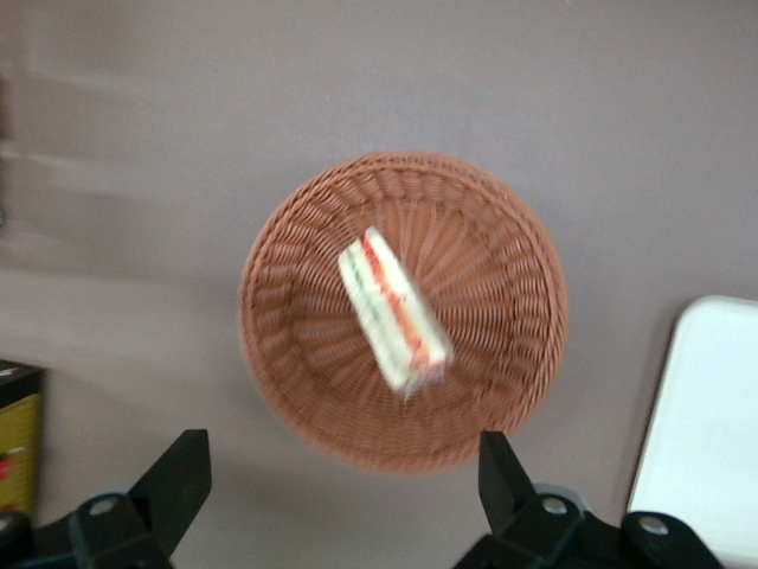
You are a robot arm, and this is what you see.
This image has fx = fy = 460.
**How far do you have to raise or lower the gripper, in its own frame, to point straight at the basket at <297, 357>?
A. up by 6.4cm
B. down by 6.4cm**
B. down by 6.4cm

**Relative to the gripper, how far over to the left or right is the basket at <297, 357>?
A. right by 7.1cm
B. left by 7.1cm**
B. left by 7.1cm

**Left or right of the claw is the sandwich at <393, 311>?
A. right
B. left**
A. right

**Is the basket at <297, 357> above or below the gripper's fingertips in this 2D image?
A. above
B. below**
A. above

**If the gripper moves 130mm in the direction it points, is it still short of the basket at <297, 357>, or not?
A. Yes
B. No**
A. Yes

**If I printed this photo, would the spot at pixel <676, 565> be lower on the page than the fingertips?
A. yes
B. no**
A. yes

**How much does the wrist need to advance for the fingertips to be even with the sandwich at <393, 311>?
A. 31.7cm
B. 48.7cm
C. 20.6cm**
C. 20.6cm

